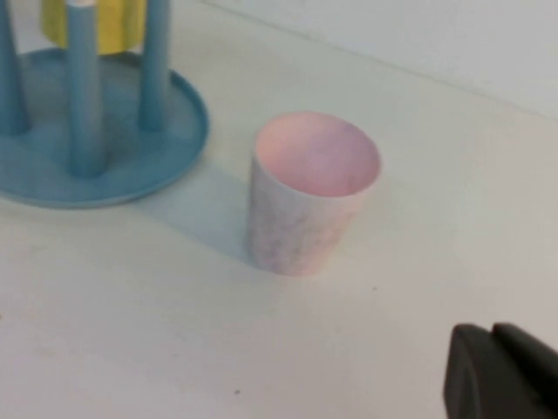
z offset the spot at (x=148, y=71) from the spot at (x=154, y=292) (millimetres): 66
camera range gap the spot at (x=204, y=121) over the spot at (x=404, y=375) (millimetres): 117
the spot at (x=336, y=305) depth from viewpoint (millimetres): 342
the spot at (x=248, y=216) depth estimate (millimetres): 332
Distance (the spot at (x=508, y=316), the spot at (x=154, y=292)) (millimetres): 237
Euclidean distance the spot at (x=336, y=305) to the spot at (x=148, y=71) (millimetres): 215
measured depth of the spot at (x=508, y=316) (millimetres): 364
